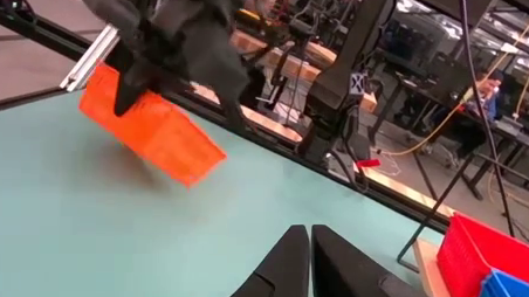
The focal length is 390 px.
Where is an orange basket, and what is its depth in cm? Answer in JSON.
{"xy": [155, 129], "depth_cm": 38.2}
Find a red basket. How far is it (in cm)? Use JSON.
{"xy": [497, 247], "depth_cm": 45.8}
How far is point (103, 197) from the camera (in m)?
0.369
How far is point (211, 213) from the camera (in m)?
0.424
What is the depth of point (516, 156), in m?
3.491
